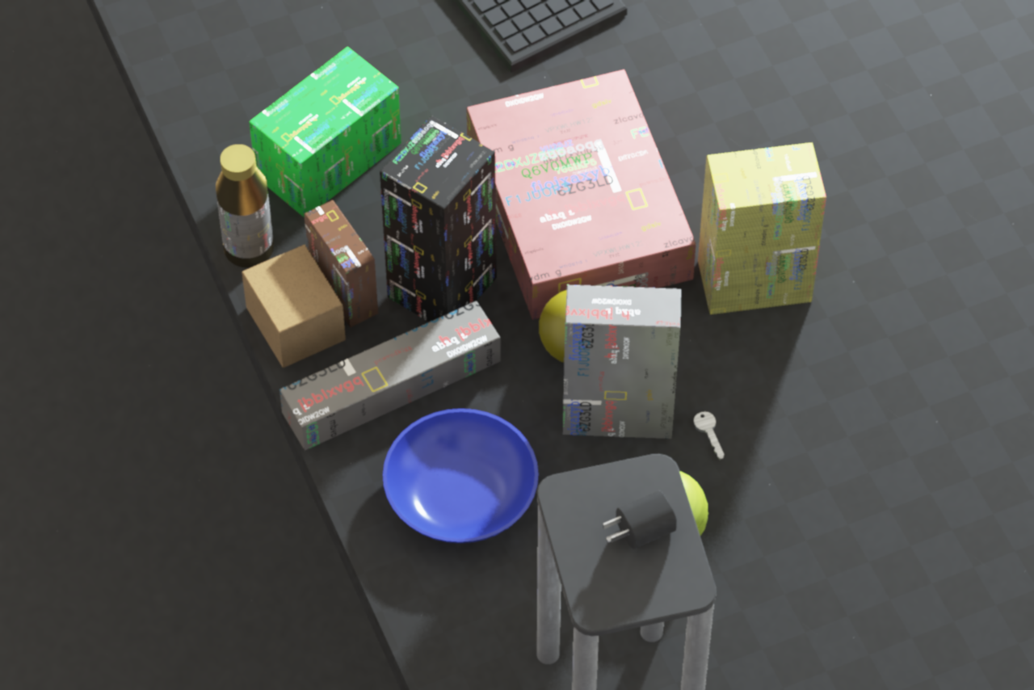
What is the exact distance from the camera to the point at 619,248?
9.039 feet

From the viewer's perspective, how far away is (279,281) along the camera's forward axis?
2735mm

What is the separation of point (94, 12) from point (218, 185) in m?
0.340

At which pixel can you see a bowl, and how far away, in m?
(460,475), 2.687 m

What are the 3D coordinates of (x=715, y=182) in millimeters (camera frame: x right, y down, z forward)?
(169, -139, 2668)

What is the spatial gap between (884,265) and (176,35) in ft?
2.309

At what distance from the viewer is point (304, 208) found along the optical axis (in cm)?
282.8

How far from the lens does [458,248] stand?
2689 mm

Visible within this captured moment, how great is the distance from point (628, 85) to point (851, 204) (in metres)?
0.230

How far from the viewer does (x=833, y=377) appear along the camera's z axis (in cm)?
274.7

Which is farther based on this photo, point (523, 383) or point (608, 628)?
point (523, 383)

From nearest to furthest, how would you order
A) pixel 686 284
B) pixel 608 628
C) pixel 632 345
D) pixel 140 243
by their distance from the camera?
pixel 608 628
pixel 632 345
pixel 686 284
pixel 140 243

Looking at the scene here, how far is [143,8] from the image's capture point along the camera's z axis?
297.9 cm

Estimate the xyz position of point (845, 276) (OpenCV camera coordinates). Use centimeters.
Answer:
(29.4, -6.1, 280.6)

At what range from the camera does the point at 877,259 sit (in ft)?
9.241

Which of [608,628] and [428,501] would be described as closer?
[608,628]

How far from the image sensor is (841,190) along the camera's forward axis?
2860mm

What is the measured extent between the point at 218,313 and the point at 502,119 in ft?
2.642

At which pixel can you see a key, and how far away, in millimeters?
(708, 428), 2713 millimeters
